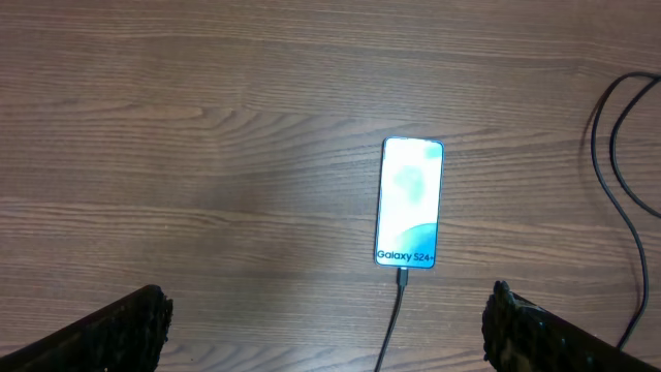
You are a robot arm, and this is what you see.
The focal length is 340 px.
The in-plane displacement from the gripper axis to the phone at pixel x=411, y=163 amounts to 0.098 m to the right and 0.084 m down.
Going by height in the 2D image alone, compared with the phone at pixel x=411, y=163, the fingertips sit lower.
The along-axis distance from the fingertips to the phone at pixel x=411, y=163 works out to 0.313 m.
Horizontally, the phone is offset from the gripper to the right.
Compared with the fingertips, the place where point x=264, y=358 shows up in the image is lower.
